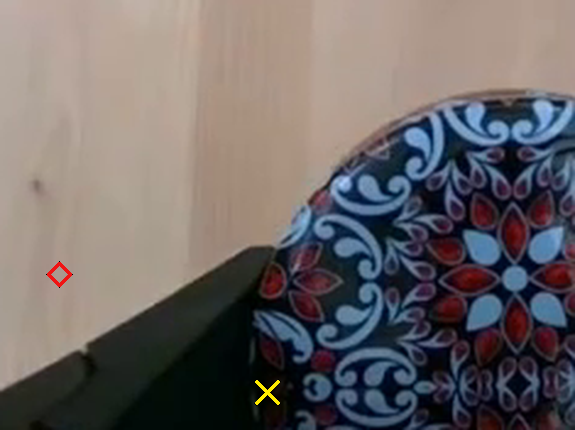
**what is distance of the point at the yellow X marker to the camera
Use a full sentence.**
Looking through the camera, the point at the yellow X marker is about 8.9 cm away.

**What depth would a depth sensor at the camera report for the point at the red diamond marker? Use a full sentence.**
The camera is separated from the point at the red diamond marker by 35.2 cm.

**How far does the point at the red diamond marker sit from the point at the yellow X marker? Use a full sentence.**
The distance separating the point at the yellow X marker and the point at the red diamond marker is roughly 27.7 cm.

